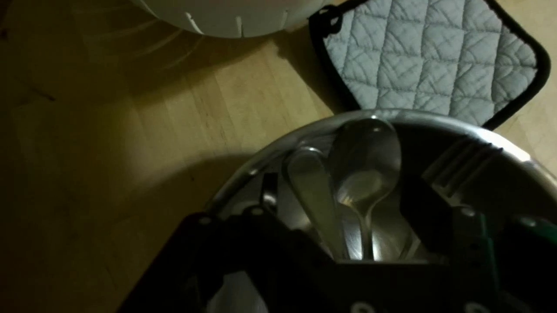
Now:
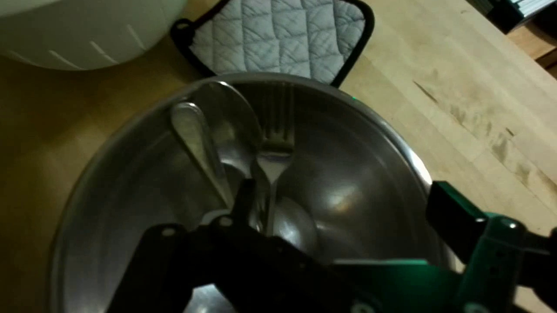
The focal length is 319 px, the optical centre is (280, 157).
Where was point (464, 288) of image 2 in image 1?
on the gripper
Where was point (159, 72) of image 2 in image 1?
[275, 54]
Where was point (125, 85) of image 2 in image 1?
[232, 57]
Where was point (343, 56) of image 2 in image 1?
[495, 106]
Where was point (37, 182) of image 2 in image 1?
[113, 139]
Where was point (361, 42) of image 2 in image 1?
[524, 96]
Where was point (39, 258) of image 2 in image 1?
[98, 224]
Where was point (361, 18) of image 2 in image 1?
[532, 65]
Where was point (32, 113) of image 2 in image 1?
[124, 57]
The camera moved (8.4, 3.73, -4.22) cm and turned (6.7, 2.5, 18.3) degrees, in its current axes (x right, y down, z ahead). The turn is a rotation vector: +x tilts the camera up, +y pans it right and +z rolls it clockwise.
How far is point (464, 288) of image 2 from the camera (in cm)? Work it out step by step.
Match in image 1: it moves with the camera, so can't triangulate
Depth ≈ 7.6 cm
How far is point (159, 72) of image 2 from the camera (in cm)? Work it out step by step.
Match in image 1: (275, 54)
Lens distortion: small
With the camera's turn undone = (275, 54) rotated by (-6.7, -2.5, -18.3) degrees = (236, 102)
Shift in x = 236 − 159 = 77 px
Pixels from centre = 236 − 280 = -44 px
Depth = (focal length × move right − pixels from centre × move ahead) / shift = (319 × 8.4 − (-44) × (-4.22)) / 77 = (2679.6 − 185.68) / 77 = 2493.92 / 77 = 32.4 cm
